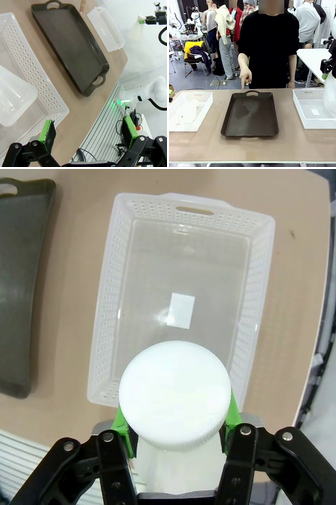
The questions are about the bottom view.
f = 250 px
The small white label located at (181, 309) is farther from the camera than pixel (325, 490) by 32.2 centimetres.
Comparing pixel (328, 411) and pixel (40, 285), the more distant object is pixel (328, 411).
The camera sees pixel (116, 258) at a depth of 34.3 centimetres.
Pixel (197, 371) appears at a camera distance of 11.5 centimetres.
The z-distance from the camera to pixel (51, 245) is 38.5 centimetres.
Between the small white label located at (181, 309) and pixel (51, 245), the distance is 24.7 centimetres.
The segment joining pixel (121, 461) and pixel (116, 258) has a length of 30.4 centimetres.
